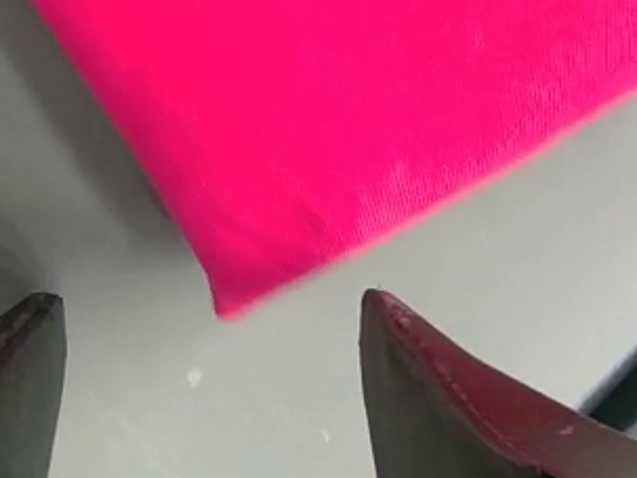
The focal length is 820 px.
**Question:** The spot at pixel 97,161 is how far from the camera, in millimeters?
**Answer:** 138

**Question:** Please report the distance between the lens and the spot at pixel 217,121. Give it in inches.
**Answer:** 4.9

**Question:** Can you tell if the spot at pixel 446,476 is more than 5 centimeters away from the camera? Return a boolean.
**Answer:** true

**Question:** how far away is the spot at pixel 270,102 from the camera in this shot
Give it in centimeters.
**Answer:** 12.4

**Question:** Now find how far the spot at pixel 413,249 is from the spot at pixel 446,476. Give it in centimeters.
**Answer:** 10.4

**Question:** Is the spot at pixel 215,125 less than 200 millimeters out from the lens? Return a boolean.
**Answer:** true

